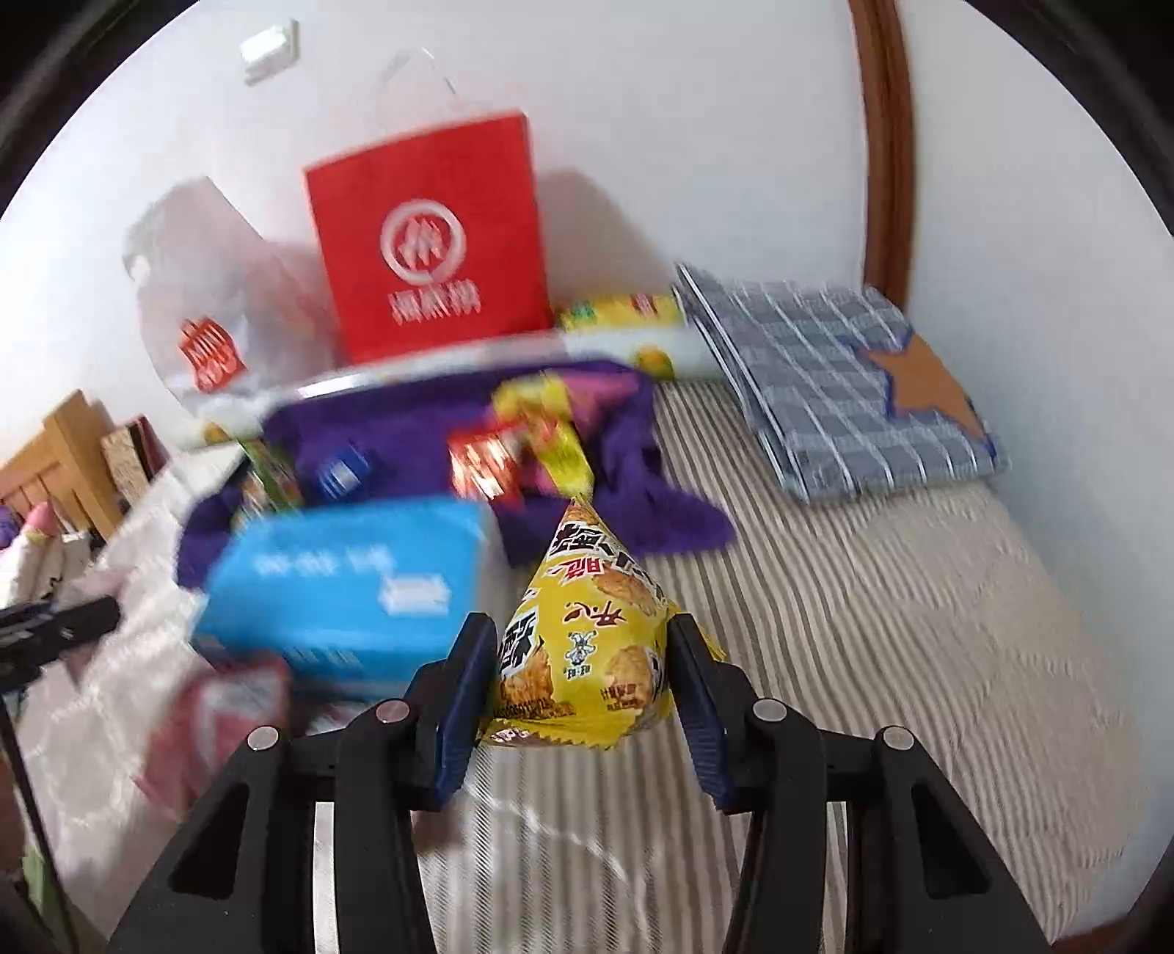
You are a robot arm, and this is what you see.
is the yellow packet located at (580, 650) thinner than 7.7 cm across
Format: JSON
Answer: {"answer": true}
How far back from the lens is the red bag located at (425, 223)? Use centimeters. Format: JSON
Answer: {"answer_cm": 34.9}
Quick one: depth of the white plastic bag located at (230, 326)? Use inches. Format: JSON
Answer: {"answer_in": 13.8}
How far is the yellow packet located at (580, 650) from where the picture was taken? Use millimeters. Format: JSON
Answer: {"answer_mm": 91}
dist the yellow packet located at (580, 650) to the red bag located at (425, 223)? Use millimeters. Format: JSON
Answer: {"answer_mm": 422}
